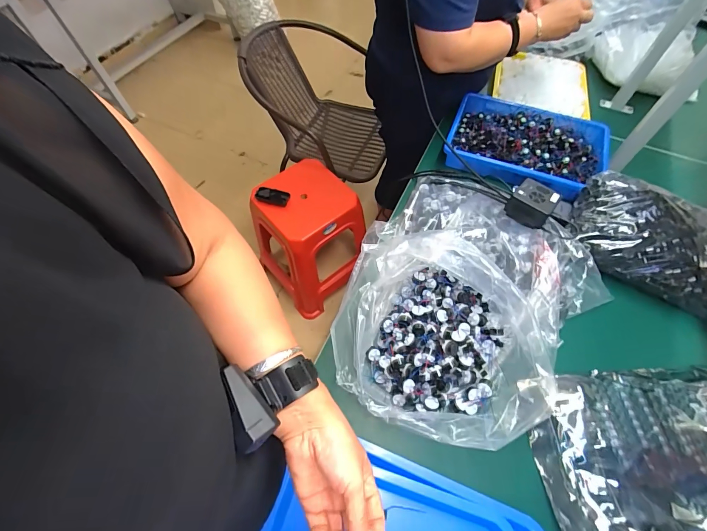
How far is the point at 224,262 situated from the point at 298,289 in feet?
3.25

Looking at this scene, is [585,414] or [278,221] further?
[278,221]

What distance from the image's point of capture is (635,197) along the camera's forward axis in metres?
0.65

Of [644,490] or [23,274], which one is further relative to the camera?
[644,490]

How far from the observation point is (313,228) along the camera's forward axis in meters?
1.06

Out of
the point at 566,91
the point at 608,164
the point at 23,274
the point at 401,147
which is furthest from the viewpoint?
the point at 401,147

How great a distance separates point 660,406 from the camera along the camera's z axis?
1.670ft

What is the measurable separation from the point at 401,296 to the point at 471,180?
308 mm

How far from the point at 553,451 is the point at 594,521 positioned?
9.0cm

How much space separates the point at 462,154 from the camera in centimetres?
79.1

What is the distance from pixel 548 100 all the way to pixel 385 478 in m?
1.00

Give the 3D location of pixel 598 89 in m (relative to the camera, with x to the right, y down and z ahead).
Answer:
(0.770, -0.551, 1.014)

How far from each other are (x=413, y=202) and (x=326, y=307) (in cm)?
83.8

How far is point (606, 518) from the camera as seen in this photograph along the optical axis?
463 mm

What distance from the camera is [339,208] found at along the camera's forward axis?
3.655 ft

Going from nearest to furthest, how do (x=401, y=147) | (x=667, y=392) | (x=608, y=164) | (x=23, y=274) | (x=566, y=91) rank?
(x=23, y=274), (x=667, y=392), (x=608, y=164), (x=566, y=91), (x=401, y=147)

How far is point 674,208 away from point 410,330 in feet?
1.89

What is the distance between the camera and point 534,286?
55.7 centimetres

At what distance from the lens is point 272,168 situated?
1936 millimetres

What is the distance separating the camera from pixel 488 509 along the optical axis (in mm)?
462

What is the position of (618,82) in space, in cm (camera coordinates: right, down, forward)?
(78.8, -54.5, 96.0)

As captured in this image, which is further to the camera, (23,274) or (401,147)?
(401,147)

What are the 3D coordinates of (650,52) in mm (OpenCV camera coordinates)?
(783, -561, 847)
